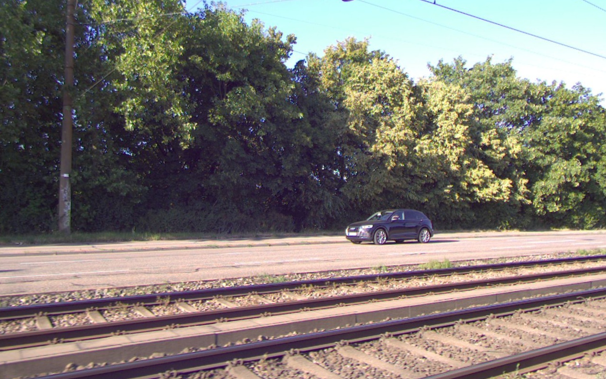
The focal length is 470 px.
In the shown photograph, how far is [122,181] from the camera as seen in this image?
71.4ft

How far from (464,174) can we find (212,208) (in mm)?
18381

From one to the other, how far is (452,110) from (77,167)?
24784 mm

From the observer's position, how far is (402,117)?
108 feet

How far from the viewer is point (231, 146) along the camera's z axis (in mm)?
23392

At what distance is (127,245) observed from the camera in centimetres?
1772

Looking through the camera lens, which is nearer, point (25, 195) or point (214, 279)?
point (214, 279)

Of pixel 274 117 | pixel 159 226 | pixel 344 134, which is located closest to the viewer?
pixel 159 226

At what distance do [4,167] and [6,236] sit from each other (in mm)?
4255

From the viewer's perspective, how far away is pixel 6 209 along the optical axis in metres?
20.4

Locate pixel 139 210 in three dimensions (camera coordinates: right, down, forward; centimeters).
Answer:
(-865, 110, 2403)

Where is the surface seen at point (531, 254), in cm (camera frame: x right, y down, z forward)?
(661, 185, 1448)

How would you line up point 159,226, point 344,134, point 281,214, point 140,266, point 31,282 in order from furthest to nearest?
1. point 344,134
2. point 281,214
3. point 159,226
4. point 140,266
5. point 31,282

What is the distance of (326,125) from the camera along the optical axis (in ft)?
98.1

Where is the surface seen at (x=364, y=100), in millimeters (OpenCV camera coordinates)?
(3667, -5208, 29464)

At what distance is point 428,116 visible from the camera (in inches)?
1367

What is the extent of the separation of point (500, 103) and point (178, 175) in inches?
1197

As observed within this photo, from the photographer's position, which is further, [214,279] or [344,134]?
[344,134]

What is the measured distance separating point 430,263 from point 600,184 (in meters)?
36.9

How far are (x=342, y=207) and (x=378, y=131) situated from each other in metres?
4.90

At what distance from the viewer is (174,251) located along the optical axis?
1568cm

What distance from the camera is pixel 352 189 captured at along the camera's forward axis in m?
29.0

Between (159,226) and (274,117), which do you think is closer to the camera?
(159,226)
